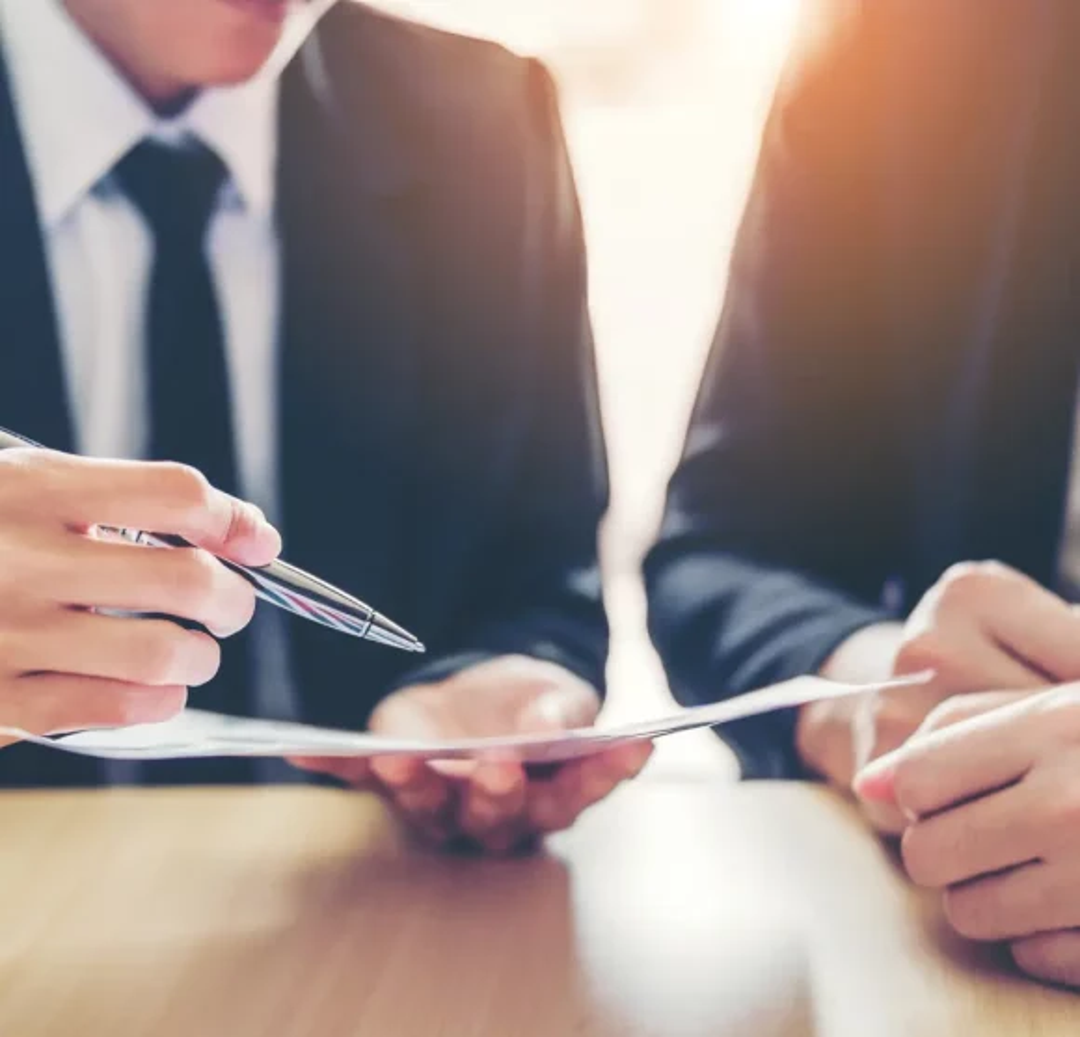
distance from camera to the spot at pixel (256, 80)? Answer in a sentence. It's roughly 0.955m from the lens.
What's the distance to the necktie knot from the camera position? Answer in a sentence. I'd say 0.941m.
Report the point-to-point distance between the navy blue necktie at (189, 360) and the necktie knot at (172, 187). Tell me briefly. Roughly 0.092m.
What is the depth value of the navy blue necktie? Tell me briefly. Roughly 0.946m.
